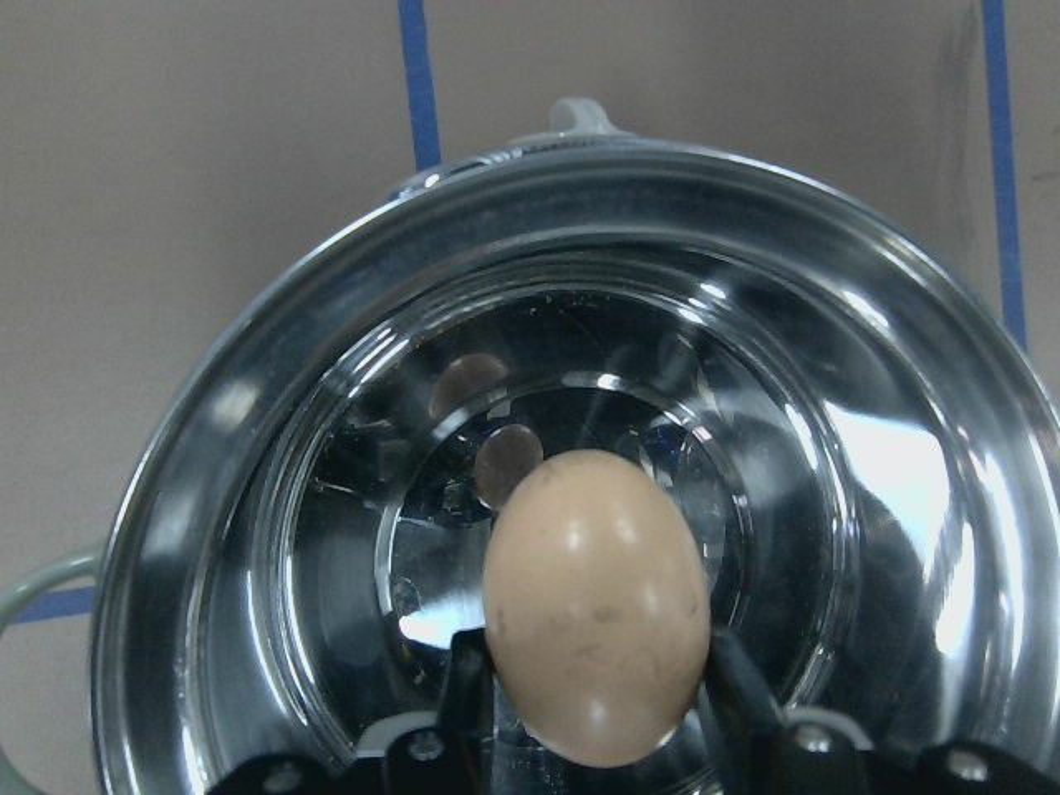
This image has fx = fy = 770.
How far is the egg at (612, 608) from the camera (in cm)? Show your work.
True size ≈ 4.4 cm
Edge pixels: (484, 608), (708, 608)
Size in pixels = 708 - 484 = 224 px
Distance from the camera = focal length * true size / size in pixels = 770 * 4.4 / 224 = 15.1 cm
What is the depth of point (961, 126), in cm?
32.1
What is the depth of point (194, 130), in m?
0.283
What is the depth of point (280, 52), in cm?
28.5
